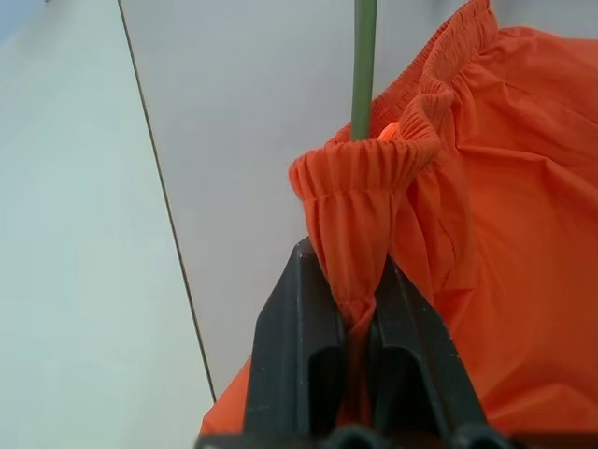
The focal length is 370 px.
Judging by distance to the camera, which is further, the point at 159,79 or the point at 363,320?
the point at 159,79

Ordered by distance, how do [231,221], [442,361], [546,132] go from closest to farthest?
[442,361]
[546,132]
[231,221]

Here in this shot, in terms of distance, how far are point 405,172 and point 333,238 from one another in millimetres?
18

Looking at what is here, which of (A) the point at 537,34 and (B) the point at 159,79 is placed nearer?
(A) the point at 537,34

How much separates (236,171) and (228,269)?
84mm

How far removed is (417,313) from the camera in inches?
2.52

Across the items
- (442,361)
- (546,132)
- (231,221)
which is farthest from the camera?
(231,221)

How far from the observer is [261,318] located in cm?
6.5

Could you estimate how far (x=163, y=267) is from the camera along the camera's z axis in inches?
12.87

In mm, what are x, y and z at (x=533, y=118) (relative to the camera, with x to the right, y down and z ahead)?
(115, -52, 177)

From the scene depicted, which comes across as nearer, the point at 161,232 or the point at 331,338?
the point at 331,338

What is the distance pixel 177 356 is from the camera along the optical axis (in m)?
0.297

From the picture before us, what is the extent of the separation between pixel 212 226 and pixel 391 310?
0.265 meters

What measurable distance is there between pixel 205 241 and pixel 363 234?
26.5 cm

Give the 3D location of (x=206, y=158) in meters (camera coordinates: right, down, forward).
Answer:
(-0.085, -0.060, 0.336)

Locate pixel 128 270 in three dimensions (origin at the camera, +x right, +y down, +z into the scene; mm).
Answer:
(-161, 44, 345)

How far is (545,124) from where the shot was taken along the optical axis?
0.176 metres

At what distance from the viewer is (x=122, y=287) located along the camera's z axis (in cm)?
34.4

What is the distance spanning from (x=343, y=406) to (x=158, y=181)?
33.2 cm

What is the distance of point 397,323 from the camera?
6.2cm

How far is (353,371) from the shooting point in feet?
0.217

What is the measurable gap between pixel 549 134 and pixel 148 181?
329 mm

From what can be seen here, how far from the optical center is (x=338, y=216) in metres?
0.064
